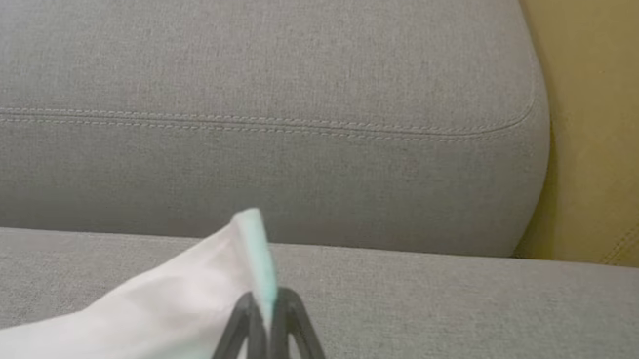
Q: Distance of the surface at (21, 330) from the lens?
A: Roughly 8 inches.
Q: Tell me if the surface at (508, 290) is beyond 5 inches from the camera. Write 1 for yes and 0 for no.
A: 1
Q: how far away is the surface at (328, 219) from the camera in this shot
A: Roughly 16 inches.
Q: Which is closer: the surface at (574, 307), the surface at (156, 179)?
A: The surface at (574, 307).
